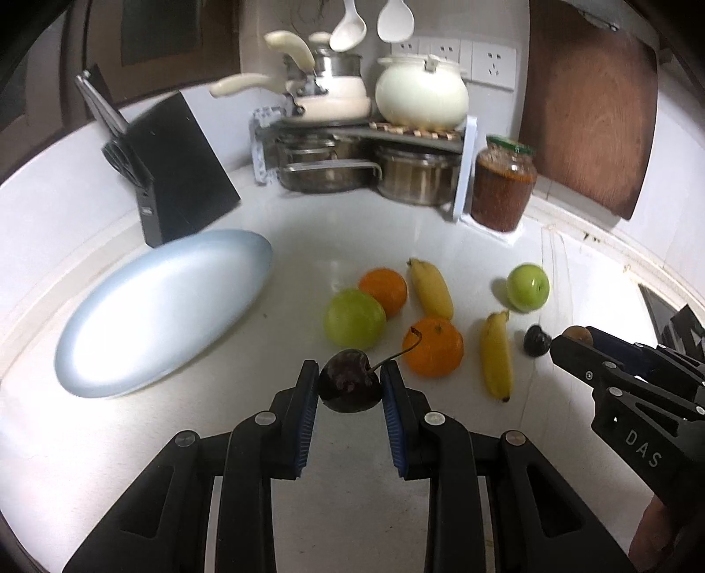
From the lens, the spot at 518,222 is about three hundred sixty-seven millimetres away.
The image puts the spot at 196,103 at a depth of three hundred thirty-eight millimetres.
Comparing how far the spot at 398,117 and the spot at 278,375 are from the camera, the farther is the spot at 398,117.
Looking at the spot at 290,329 and the spot at 508,174, the camera sits closer to the spot at 290,329.
In camera coordinates, the spot at 183,342 has a depth of two hundred eighteen millimetres.
